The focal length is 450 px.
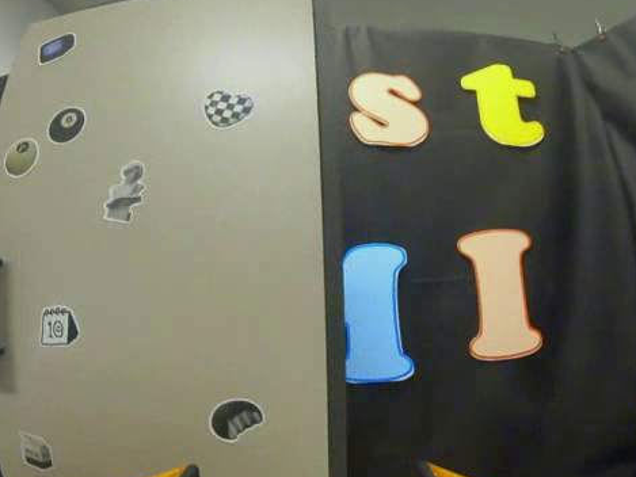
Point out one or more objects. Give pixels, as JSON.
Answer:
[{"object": "tall grey cabinet", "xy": [167, 310]}]

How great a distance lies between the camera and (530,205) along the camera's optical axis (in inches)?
33.47

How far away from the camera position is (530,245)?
825 millimetres

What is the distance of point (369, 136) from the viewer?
950 mm

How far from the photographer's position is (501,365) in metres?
0.774

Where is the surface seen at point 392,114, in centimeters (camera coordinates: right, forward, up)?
(17.2, 96.2, 33.1)

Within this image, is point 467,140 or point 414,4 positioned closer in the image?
point 467,140

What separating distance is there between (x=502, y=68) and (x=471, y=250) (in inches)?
22.38

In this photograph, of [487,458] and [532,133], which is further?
[532,133]

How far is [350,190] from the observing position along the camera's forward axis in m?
0.913

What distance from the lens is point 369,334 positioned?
2.695ft

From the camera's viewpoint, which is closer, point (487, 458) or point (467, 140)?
point (487, 458)

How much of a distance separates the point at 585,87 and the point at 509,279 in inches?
24.32

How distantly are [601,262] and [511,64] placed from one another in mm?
611

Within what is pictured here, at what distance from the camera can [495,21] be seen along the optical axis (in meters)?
1.069

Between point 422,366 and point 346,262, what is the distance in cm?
28.1

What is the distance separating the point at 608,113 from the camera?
0.819 meters

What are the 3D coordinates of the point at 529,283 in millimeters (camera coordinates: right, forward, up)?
(432, 805, -93)
